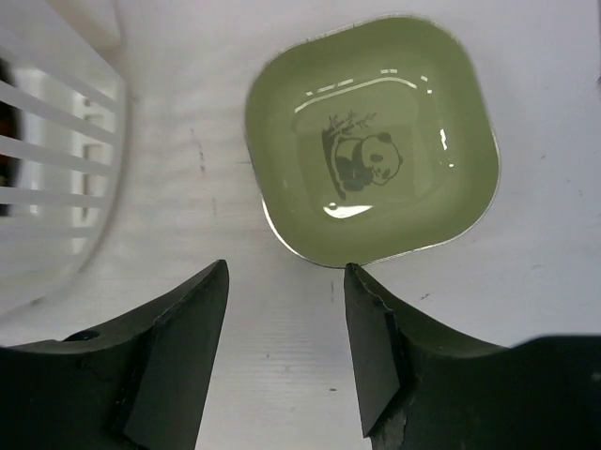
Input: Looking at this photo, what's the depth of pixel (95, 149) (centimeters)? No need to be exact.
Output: 27 cm
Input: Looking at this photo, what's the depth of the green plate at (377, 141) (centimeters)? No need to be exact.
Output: 25 cm
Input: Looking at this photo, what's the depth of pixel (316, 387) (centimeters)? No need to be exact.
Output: 26 cm
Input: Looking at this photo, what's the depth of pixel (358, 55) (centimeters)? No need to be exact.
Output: 25 cm
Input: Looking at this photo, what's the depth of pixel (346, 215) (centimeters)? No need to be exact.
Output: 26 cm
